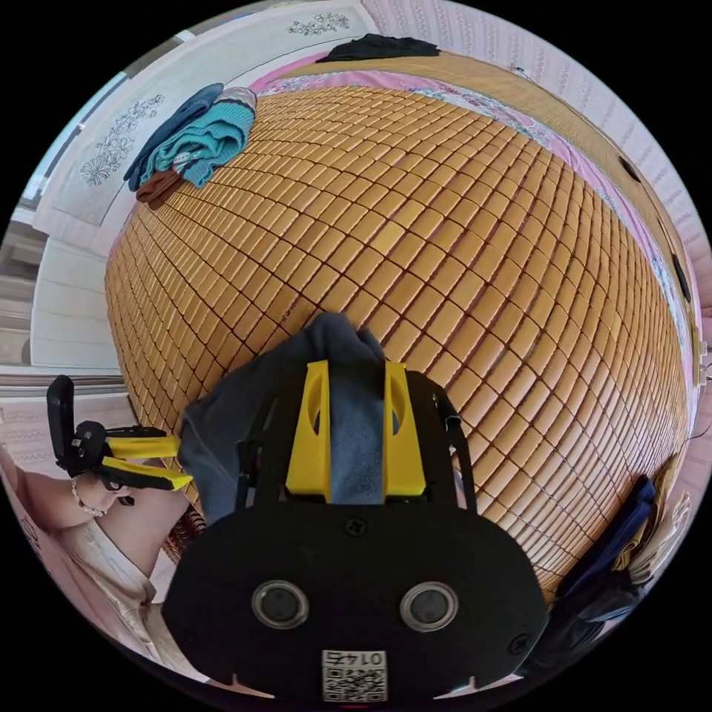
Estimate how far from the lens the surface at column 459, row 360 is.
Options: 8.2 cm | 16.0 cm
16.0 cm
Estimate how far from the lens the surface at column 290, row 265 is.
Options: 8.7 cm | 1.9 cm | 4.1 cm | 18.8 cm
18.8 cm
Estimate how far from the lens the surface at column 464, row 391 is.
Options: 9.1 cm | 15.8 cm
15.8 cm
